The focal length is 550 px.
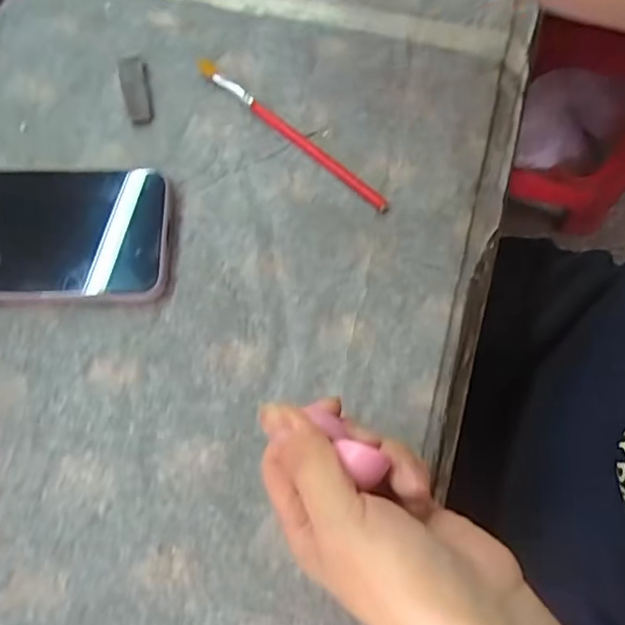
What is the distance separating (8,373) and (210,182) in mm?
147

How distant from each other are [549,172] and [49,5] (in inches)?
34.89

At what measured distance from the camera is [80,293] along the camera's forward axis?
0.288 metres

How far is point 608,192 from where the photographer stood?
1006 mm

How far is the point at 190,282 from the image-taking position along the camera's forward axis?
29.7 cm

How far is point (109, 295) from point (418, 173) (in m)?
0.181

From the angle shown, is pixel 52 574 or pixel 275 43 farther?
pixel 275 43

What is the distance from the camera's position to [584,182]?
0.989 meters

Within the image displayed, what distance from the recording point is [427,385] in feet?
0.915

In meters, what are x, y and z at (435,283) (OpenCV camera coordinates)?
(0.065, -0.015, 0.294)

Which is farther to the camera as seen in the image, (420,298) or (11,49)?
(11,49)

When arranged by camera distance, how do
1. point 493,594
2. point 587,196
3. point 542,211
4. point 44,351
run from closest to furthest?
point 493,594 → point 44,351 → point 587,196 → point 542,211

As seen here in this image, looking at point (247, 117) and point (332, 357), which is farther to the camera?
point (247, 117)

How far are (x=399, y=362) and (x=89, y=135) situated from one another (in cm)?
22.3

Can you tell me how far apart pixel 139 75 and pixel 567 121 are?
862mm

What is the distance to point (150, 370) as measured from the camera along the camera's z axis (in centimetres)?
28.4

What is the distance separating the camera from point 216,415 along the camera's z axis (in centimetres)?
27.5

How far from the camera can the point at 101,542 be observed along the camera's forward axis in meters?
0.259

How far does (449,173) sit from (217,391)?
0.175 m

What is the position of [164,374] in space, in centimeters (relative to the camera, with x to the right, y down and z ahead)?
(-7.6, 3.2, 28.3)

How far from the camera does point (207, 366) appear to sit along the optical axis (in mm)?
284

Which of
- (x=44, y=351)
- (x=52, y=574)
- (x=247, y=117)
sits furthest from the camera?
(x=247, y=117)

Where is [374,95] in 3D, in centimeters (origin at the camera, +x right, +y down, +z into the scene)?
(3.6, -12.8, 32.6)
